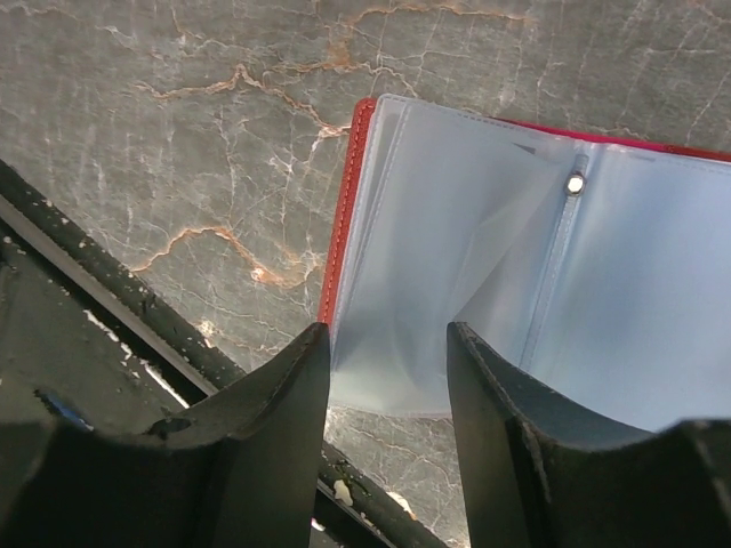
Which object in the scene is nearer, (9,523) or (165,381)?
(9,523)

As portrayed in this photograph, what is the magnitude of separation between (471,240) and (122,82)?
18.6cm

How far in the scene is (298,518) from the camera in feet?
0.306

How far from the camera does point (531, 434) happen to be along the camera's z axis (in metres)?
0.065

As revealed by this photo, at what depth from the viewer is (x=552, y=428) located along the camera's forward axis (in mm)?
69

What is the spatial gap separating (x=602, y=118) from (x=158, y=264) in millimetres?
198

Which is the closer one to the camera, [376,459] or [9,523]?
[9,523]

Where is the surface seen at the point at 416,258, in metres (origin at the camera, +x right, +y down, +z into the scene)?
(0.015, -0.005, 0.145)

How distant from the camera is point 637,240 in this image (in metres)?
0.140

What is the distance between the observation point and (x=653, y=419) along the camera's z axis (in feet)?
0.466

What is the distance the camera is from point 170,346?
0.248 m

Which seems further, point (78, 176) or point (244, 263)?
point (78, 176)

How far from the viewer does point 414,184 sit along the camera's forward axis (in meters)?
0.140

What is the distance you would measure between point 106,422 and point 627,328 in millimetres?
255

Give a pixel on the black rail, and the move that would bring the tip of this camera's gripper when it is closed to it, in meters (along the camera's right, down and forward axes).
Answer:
(83,287), offset (-0.156, -0.011, 0.119)

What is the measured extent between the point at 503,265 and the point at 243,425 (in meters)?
0.100

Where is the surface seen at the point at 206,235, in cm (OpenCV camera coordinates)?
(-7.0, -1.7, 22.2)

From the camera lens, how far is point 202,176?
0.219 meters

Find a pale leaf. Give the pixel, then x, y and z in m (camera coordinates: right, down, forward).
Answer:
(425, 287), at (0.018, 0.004, 0.148)

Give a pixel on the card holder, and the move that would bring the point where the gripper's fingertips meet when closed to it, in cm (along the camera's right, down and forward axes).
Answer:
(688,297), offset (8.5, -1.1, -1.5)
